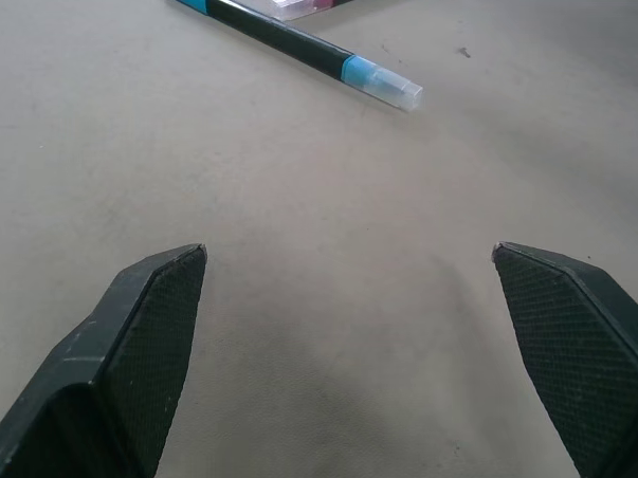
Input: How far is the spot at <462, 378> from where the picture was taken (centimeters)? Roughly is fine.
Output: 10 cm.
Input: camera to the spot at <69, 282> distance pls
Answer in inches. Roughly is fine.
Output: 4 in.
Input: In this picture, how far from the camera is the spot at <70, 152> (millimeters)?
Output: 138 mm.
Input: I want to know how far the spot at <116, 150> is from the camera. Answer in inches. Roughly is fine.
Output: 6 in.
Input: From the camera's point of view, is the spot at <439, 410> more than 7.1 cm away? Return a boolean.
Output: True
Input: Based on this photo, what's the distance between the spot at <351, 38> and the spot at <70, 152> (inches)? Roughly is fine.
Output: 5 in.
